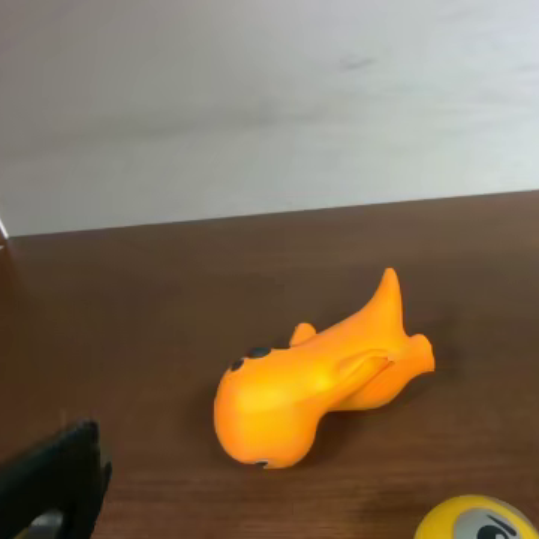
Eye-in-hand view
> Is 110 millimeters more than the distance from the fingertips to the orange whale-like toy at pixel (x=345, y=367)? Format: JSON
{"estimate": false}
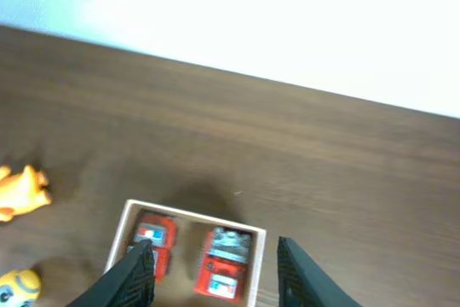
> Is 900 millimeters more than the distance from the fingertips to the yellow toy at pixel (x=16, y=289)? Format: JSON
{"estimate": true}
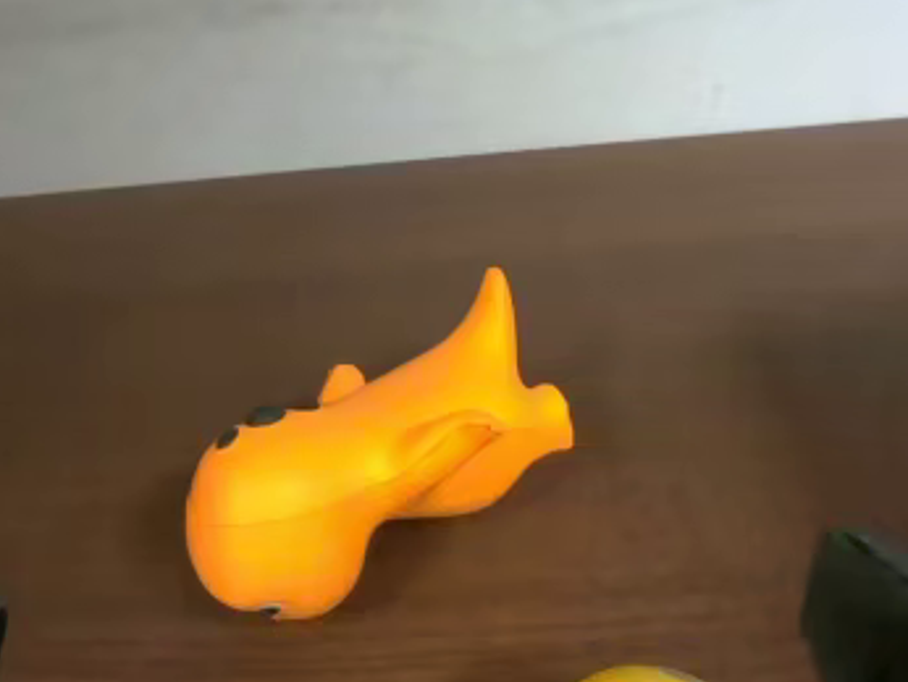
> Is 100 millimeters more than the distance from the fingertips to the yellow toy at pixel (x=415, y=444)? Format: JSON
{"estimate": false}
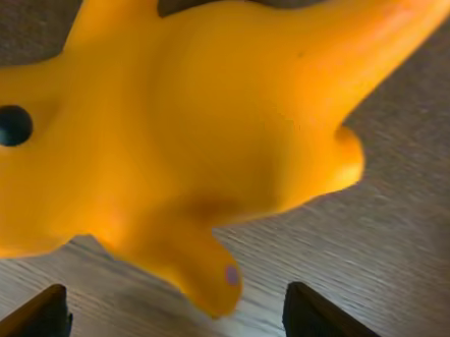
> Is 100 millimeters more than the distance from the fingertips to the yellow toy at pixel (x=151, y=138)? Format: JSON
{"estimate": true}
